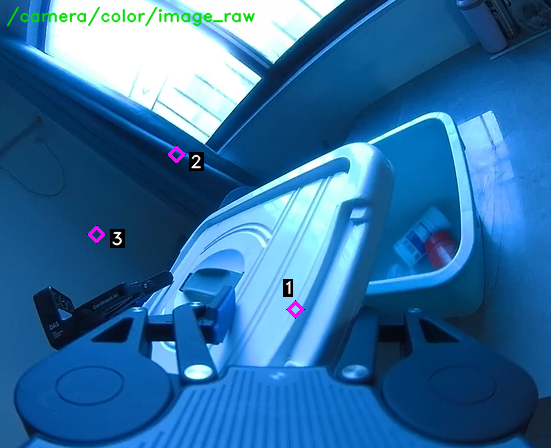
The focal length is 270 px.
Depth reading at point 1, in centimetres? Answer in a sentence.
The depth of point 1 is 9.3 cm.
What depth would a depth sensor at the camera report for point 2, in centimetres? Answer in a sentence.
Point 2 appears at a camera distance of 107.6 cm.
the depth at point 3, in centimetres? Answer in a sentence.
The distance from the camera to point 3 comes out to 137.6 cm.
